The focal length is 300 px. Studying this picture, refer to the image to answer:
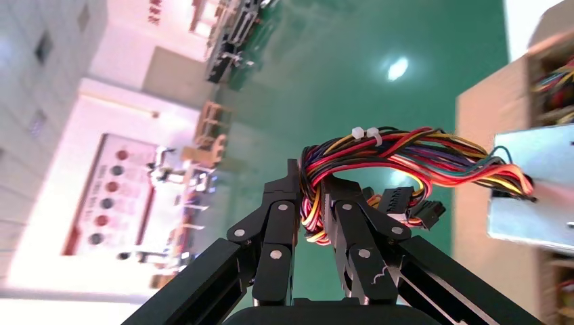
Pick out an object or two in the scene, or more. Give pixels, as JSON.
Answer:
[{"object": "brick", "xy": [535, 193]}]

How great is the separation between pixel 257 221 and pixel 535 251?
0.384 m

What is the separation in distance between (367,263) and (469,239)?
0.436 meters

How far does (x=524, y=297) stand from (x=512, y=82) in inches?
11.31

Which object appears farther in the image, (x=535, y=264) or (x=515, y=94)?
(x=515, y=94)

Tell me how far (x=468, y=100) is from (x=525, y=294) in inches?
12.23

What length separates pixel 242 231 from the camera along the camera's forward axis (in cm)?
11.0

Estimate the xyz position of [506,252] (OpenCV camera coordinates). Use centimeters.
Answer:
(28.4, 11.2, 37.8)

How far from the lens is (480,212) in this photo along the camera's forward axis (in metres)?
0.431

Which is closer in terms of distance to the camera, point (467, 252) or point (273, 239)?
point (273, 239)

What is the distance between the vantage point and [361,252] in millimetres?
98

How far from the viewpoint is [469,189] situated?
1.524 feet

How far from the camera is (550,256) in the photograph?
33.6 centimetres

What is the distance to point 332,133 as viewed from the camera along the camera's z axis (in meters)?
2.406

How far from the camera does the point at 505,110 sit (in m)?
0.420

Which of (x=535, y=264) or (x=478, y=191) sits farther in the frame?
(x=478, y=191)

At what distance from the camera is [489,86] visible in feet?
1.517

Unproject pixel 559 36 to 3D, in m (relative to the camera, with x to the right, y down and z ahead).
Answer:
(0.347, -0.165, 0.374)
